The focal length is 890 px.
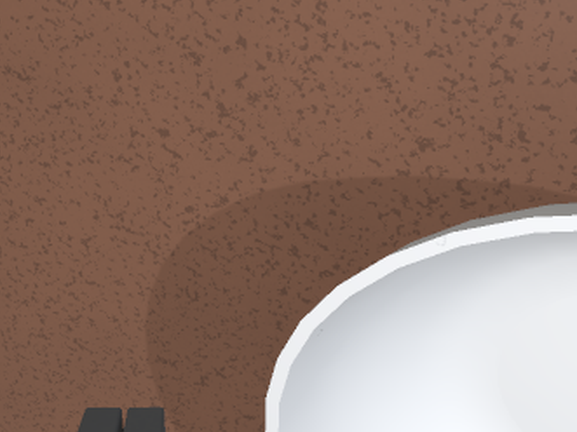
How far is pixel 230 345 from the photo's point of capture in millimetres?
249

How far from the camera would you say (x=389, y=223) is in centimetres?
20.4

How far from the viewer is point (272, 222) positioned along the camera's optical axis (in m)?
0.216

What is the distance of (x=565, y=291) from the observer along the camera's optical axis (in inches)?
7.61

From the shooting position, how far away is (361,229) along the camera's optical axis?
208 millimetres

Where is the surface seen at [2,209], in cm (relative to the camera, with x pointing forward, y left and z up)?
(24.8, 8.0, 0.2)

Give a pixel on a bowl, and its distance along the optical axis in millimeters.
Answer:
[558,398], 212 millimeters

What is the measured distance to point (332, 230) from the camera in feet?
0.692

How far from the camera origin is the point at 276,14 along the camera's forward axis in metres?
0.181

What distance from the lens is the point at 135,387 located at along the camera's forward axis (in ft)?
0.906
